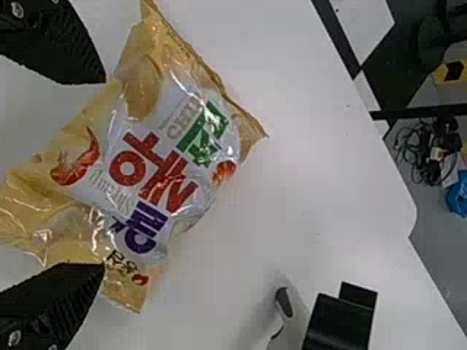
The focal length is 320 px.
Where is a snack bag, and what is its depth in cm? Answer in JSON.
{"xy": [94, 204], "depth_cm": 24.9}
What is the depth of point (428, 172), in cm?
206.6
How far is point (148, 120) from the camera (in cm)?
25.3
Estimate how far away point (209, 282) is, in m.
0.399
